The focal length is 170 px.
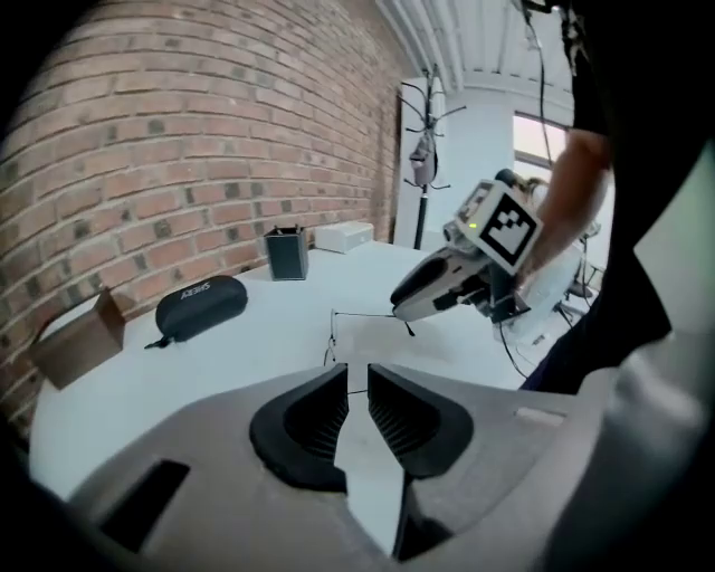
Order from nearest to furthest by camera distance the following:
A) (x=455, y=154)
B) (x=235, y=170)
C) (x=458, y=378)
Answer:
(x=458, y=378) → (x=235, y=170) → (x=455, y=154)

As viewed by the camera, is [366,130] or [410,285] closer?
[410,285]

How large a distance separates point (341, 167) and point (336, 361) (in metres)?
0.789

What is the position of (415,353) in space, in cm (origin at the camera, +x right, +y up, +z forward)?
(8.4, -10.6, 22.9)

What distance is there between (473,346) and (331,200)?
0.724 m

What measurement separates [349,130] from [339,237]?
0.561 metres

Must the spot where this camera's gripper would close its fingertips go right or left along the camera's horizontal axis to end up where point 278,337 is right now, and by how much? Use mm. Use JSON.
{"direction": "left", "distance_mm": 130}

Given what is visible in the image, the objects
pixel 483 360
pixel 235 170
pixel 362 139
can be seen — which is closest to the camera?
pixel 483 360

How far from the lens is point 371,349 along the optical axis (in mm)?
236

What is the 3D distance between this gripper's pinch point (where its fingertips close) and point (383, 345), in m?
0.142

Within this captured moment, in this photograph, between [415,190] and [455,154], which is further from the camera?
[455,154]

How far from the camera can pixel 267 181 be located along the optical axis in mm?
436

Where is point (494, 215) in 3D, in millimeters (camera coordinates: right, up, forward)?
(118, 57, 116)

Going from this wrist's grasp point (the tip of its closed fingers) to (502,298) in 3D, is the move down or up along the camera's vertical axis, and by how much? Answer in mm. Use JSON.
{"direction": "up", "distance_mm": 34}

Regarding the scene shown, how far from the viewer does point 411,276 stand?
23.3 cm

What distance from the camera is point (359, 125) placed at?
0.682 metres

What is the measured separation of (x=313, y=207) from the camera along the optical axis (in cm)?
62.7

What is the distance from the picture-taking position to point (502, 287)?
14.3 cm

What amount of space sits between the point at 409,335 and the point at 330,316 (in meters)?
0.140

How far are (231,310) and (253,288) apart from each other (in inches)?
4.68

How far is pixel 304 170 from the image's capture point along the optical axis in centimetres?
53.1

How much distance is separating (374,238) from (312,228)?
2.019 ft

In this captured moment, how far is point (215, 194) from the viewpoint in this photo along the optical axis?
0.322 metres

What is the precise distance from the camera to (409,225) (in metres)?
1.207

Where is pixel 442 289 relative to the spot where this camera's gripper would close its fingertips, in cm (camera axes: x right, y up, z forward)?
(8.2, 4.4, 5.6)

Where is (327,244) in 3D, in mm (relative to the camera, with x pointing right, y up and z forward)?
(-111, 141, 624)
